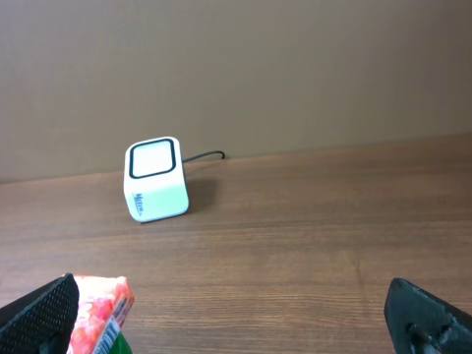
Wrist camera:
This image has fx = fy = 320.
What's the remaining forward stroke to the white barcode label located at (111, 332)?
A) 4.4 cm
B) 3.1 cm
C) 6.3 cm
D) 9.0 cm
C

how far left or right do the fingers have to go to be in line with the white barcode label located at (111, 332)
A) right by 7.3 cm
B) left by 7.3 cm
B

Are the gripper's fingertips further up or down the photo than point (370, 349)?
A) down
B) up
B

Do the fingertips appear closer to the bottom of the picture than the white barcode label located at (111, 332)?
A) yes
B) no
B

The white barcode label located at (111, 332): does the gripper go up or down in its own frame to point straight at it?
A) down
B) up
A

